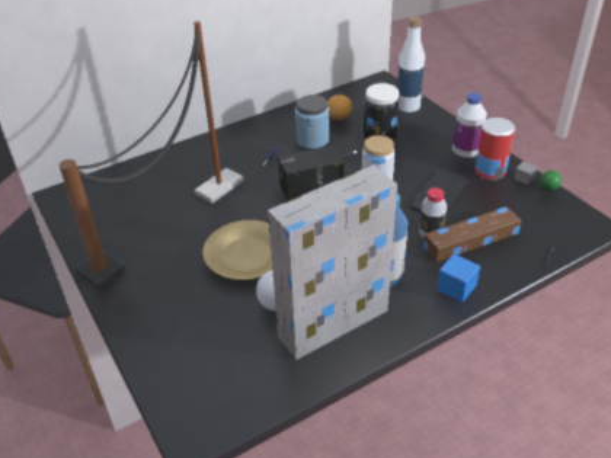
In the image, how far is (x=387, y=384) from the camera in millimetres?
2230

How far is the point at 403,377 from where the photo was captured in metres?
2.250

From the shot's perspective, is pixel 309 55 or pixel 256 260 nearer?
pixel 256 260

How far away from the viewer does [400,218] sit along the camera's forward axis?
1171 millimetres

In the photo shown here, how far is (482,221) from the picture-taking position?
4.372ft

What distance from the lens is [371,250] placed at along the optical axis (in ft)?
3.553

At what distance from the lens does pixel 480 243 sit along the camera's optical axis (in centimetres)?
132.4

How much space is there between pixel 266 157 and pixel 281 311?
54.2 cm

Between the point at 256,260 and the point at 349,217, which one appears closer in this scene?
the point at 349,217

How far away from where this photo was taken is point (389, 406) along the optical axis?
2.169 meters

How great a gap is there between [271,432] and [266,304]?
0.225 meters

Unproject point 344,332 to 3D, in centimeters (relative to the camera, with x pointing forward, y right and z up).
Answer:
(117.2, 6.6, -17.7)

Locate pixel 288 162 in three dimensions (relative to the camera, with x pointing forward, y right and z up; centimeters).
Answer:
(142.7, -3.5, 14.1)

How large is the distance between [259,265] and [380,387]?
1075 mm

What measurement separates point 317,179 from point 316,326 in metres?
0.413

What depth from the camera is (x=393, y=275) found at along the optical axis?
123.9 cm

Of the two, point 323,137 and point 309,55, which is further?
point 309,55

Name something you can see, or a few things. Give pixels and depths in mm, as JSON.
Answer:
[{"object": "can", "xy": [495, 149], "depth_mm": 1428}, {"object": "block", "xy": [457, 278], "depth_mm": 1198}, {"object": "box", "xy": [472, 233], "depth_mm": 1308}, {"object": "bottle", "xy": [410, 69], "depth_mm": 1624}]
